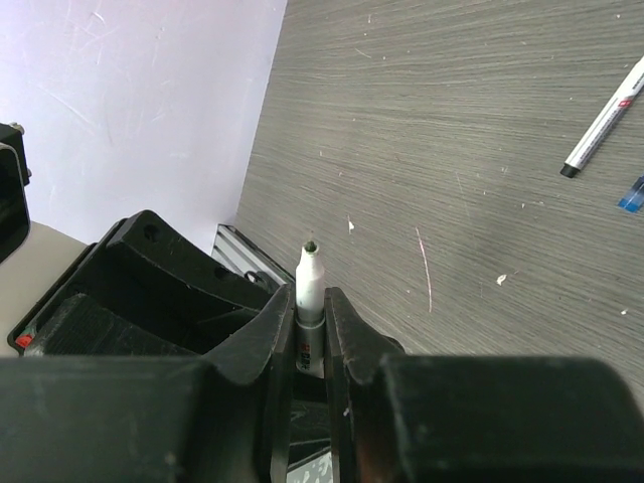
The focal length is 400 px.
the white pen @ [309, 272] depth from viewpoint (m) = 0.108
